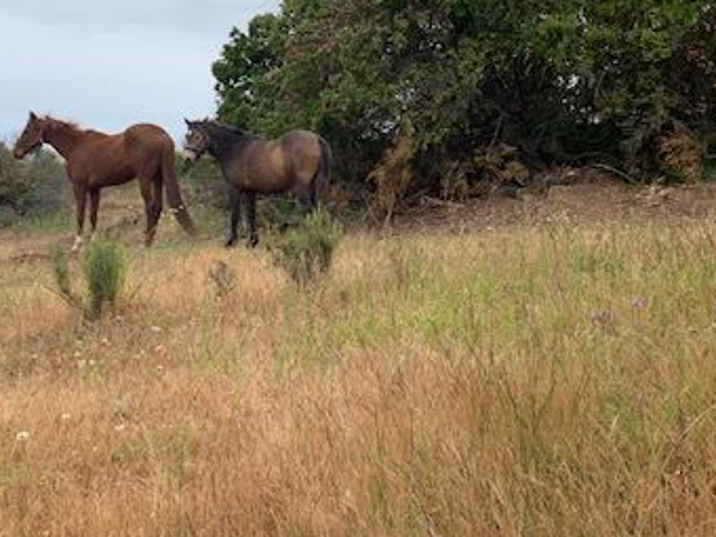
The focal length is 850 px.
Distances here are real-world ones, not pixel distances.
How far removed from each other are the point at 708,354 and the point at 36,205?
22.8 meters

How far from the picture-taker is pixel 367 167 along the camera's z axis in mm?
16332

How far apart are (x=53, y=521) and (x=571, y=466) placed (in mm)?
1738

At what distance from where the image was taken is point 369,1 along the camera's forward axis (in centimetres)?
1497

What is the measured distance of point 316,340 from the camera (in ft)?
16.3

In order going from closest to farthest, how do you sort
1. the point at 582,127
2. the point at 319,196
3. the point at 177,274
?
1. the point at 177,274
2. the point at 319,196
3. the point at 582,127

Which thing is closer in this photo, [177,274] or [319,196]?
[177,274]

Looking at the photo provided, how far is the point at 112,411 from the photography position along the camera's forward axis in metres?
4.24

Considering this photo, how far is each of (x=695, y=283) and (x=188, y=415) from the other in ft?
8.88

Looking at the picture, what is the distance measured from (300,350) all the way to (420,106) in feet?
35.9

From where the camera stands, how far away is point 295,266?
727 centimetres

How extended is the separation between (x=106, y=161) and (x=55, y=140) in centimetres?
133

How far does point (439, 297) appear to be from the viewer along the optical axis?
564cm

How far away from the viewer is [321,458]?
116 inches

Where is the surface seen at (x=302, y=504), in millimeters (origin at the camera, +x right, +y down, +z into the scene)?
(-172, 717, 2684)

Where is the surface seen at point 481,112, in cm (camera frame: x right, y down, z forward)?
(237, -302, 1623)

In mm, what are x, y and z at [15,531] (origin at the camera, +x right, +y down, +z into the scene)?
(-1142, 871, 2908)

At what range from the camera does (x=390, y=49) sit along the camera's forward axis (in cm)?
1516

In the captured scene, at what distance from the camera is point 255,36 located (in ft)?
64.6

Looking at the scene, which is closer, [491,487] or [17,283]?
[491,487]

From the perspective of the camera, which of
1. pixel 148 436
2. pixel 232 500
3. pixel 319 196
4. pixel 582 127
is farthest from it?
pixel 582 127

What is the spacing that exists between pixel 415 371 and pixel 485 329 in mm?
877

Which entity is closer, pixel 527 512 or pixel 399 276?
pixel 527 512
